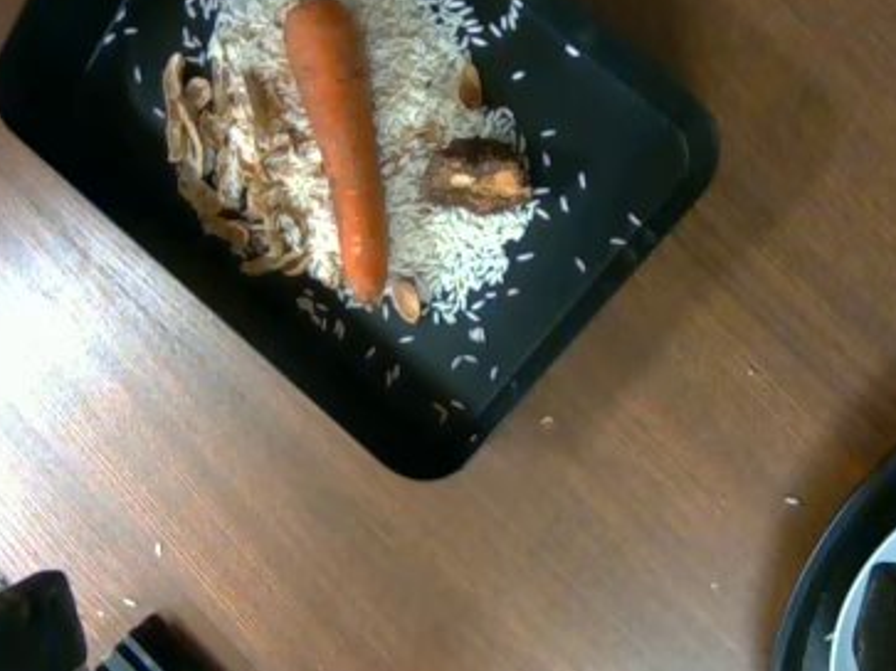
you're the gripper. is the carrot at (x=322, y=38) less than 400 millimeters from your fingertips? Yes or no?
yes
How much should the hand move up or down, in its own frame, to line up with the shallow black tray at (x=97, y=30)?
up: 33 millimeters
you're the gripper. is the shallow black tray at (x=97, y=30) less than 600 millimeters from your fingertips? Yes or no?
yes
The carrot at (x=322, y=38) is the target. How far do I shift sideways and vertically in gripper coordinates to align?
left: 62 millimeters / up: 36 millimeters
